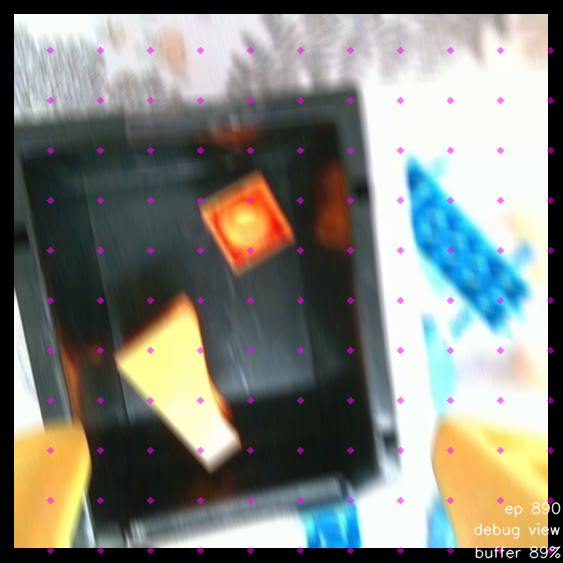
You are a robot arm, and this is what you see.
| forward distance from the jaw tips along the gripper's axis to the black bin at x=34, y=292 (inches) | 2.0 |
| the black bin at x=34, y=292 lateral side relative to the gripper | left |
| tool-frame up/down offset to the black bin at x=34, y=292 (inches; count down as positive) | -0.4 |
